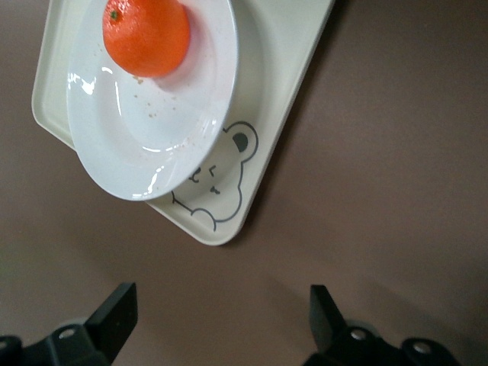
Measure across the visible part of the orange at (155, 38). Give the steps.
True size ≈ 7.2 cm
Edge pixels: (103, 38), (190, 38)
Size in the image = 190 - 103 = 87 px
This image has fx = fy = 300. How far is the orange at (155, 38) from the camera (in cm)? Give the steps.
Depth = focal length × true size / size in the image = 300 × 7.2 / 87 = 24.8 cm
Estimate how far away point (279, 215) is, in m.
0.238
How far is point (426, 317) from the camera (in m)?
0.187
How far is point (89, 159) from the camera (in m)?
0.313
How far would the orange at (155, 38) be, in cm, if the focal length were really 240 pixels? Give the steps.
Depth = focal length × true size / size in the image = 240 × 7.2 / 87 = 19.9 cm
